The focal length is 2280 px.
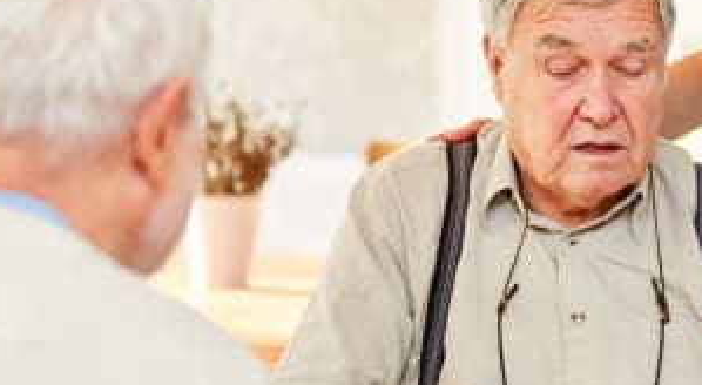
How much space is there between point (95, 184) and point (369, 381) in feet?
3.65

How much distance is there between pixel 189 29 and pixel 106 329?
0.71 ft

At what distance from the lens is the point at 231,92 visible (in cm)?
520

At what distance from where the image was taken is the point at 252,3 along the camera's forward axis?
18.8 feet

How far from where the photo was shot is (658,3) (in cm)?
256

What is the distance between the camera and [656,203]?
104 inches

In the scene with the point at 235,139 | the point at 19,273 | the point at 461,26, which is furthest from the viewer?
the point at 461,26

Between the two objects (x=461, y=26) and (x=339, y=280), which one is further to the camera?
(x=461, y=26)

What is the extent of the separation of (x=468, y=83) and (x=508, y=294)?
2.91 meters

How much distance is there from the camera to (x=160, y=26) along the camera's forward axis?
4.91 feet

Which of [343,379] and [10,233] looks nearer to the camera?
[10,233]

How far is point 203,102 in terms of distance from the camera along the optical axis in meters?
1.56

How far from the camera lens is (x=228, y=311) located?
4.46m

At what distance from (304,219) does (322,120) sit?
0.25 m

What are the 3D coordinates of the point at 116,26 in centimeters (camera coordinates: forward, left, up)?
(149, 15, 11)

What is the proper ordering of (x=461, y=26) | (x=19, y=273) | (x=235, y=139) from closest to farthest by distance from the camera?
(x=19, y=273) < (x=235, y=139) < (x=461, y=26)

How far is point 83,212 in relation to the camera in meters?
1.52

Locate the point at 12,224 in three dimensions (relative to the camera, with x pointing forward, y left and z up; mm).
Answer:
(1468, 216, -20)

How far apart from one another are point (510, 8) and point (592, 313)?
360mm

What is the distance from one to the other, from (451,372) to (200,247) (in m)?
2.18

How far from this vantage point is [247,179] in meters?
4.68

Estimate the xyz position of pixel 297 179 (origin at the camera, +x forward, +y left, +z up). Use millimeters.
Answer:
(5693, 134, 32)

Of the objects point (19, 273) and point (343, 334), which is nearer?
point (19, 273)
